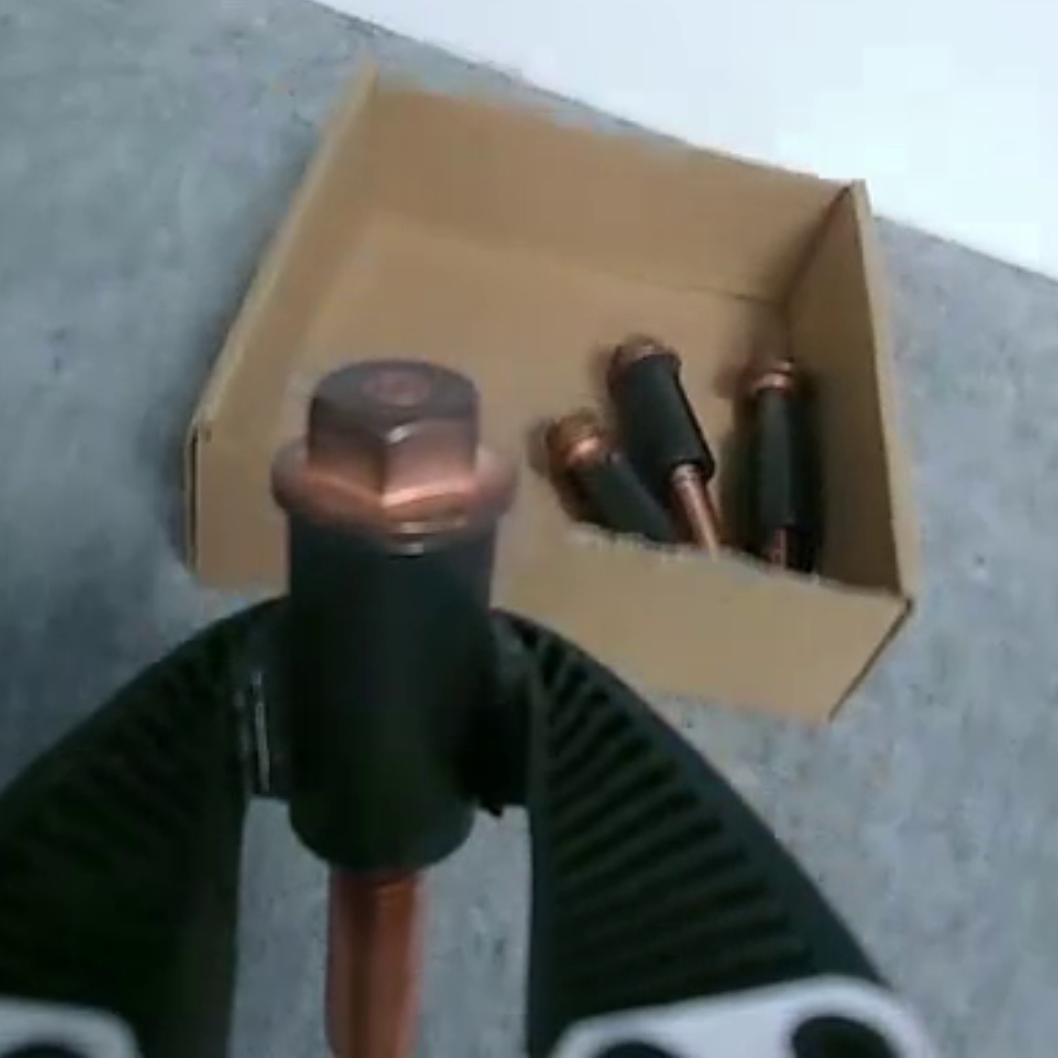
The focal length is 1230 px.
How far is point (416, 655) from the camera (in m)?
0.104
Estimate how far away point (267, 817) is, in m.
0.247
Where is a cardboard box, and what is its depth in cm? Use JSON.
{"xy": [487, 240], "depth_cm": 38.6}
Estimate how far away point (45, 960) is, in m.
0.078
